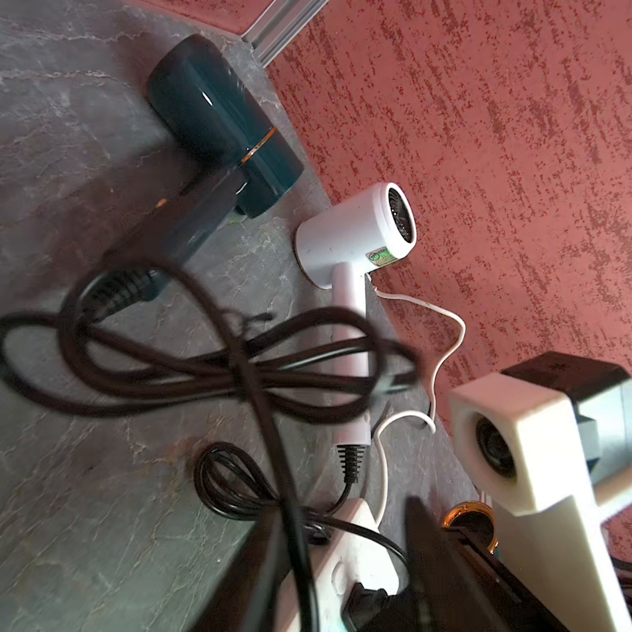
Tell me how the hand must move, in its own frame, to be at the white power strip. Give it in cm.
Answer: right 0.7, down 18.3, forward 9.6
